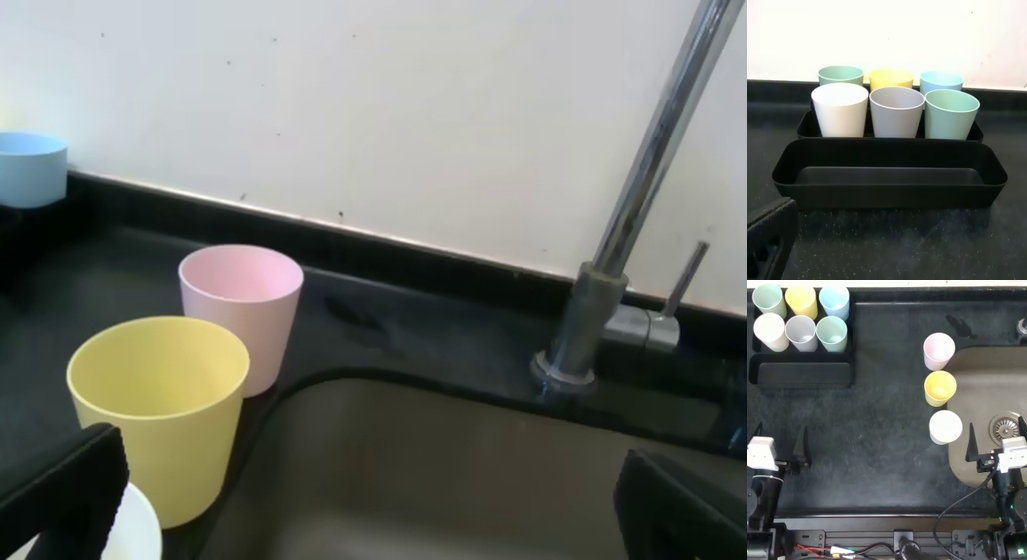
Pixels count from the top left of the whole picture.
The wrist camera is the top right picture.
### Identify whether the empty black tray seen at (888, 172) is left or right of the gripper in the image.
Left.

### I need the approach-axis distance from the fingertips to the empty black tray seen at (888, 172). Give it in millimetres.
217 millimetres.

